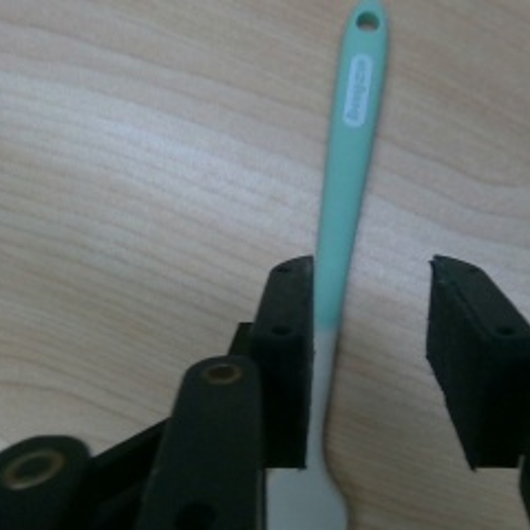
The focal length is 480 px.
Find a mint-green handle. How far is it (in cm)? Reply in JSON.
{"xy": [361, 71], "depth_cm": 15.7}
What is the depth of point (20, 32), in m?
0.161
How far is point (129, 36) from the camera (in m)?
0.161
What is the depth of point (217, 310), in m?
0.154
